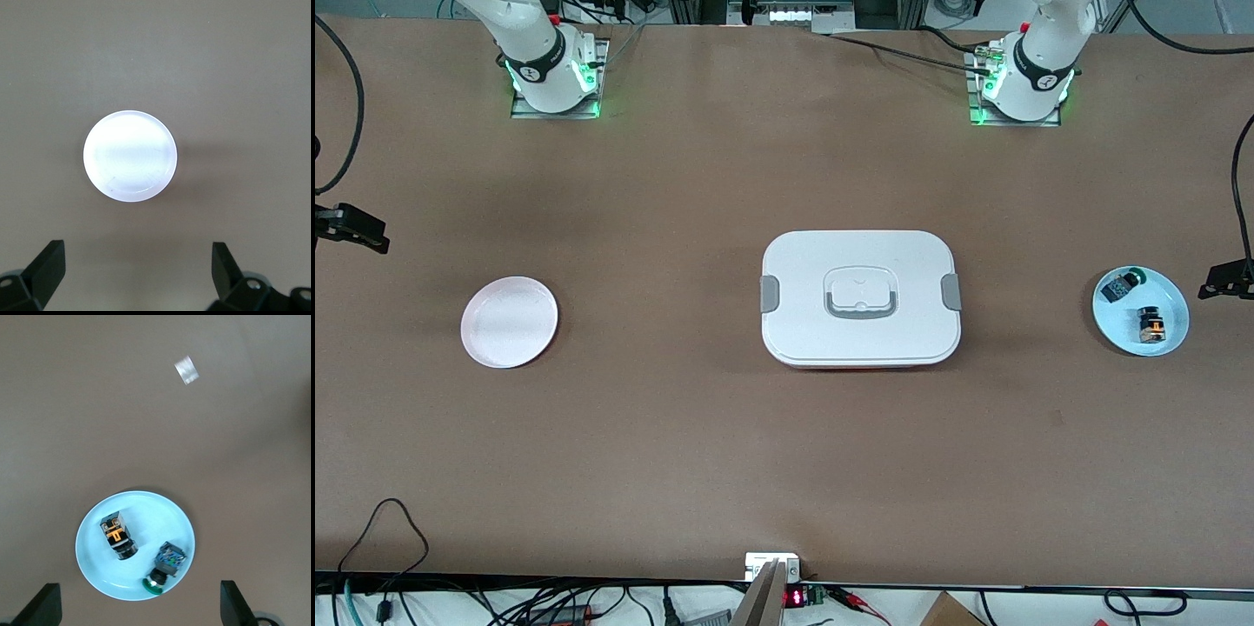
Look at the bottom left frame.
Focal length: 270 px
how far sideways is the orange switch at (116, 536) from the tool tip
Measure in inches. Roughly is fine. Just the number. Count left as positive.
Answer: +2
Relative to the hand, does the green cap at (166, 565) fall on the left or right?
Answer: right
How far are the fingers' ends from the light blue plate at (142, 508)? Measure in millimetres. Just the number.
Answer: 261
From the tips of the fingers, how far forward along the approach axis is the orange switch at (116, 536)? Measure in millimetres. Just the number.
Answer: 226
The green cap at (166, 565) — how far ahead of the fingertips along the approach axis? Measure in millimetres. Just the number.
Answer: 248
